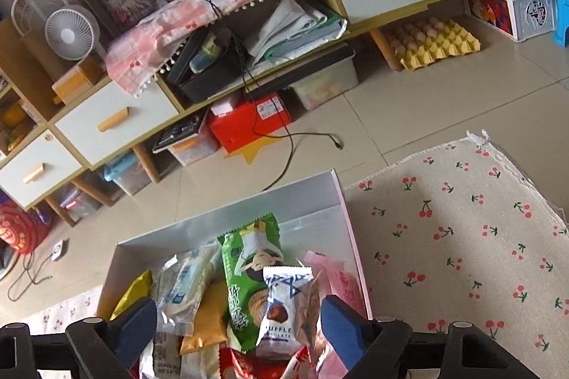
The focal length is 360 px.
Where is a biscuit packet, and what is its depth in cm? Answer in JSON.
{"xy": [281, 330], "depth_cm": 23.4}
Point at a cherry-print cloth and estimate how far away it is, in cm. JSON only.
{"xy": [458, 237], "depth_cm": 24.8}
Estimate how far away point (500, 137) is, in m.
0.65
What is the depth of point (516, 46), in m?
0.78
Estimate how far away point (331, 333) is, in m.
0.12
